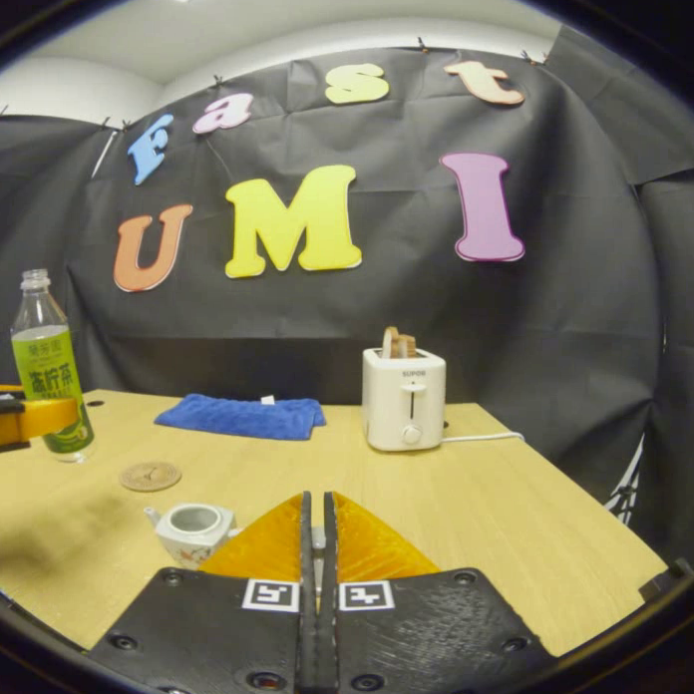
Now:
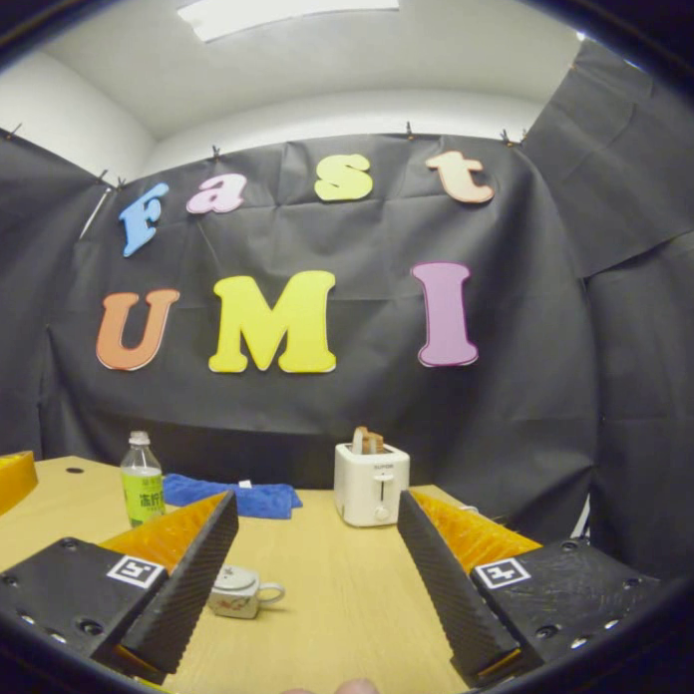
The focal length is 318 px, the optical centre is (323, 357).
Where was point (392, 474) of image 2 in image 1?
[424, 383]
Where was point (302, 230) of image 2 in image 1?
[316, 131]
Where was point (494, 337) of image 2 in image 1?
[539, 237]
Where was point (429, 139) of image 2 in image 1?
[445, 51]
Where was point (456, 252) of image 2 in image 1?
[489, 147]
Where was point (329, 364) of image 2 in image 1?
[354, 259]
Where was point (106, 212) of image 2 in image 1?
[114, 152]
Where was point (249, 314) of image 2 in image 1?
[265, 215]
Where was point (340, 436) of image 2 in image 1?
[369, 340]
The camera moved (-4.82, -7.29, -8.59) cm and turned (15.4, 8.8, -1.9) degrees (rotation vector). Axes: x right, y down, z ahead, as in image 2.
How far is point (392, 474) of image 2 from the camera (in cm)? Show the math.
Same point in image 1: (424, 383)
Lens distortion: too large to triangulate
Depth by eye ~ 53.5 cm
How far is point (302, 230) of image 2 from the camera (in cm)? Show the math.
Same point in image 1: (316, 131)
Lens distortion: too large to triangulate
Depth by eye ~ 92.5 cm
